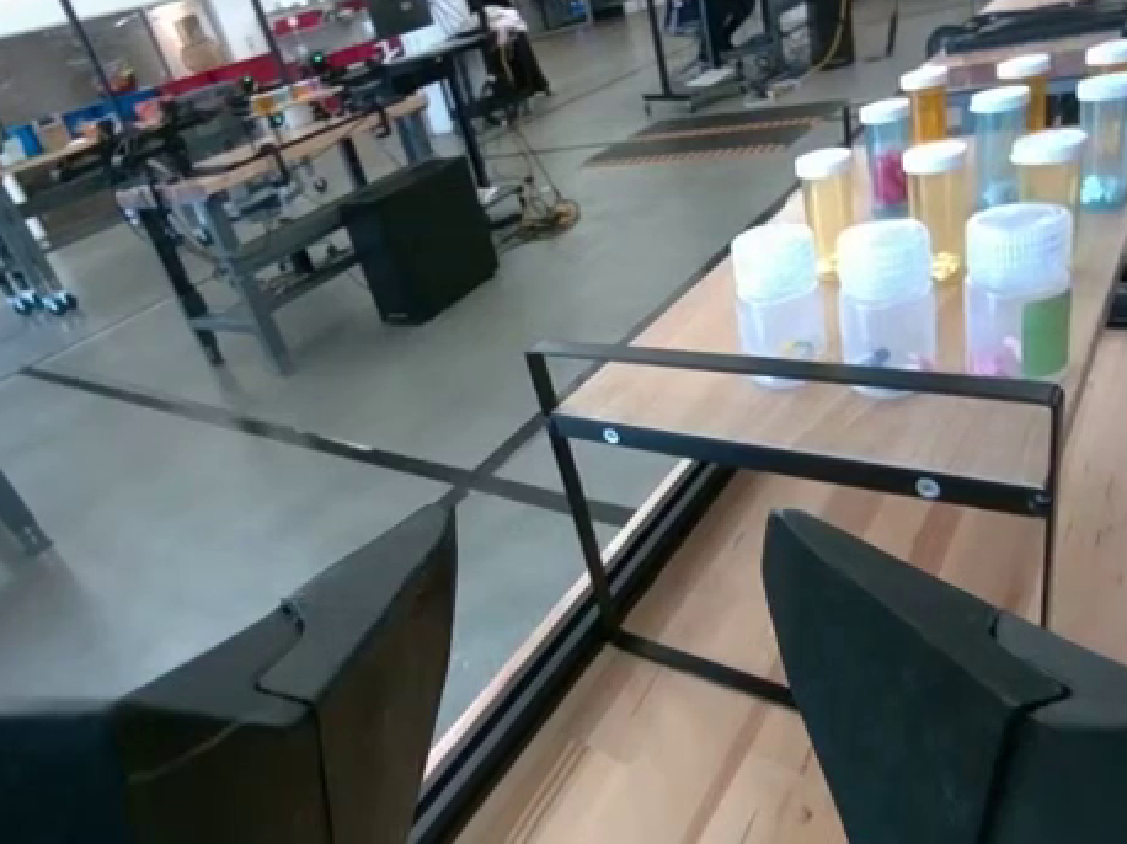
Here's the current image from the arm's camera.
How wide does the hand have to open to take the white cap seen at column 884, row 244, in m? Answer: approx. 0.03 meters
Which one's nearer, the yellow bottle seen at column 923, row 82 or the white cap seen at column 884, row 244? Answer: the white cap
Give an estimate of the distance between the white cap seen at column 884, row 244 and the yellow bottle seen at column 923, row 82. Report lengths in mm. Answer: approx. 260 millimeters
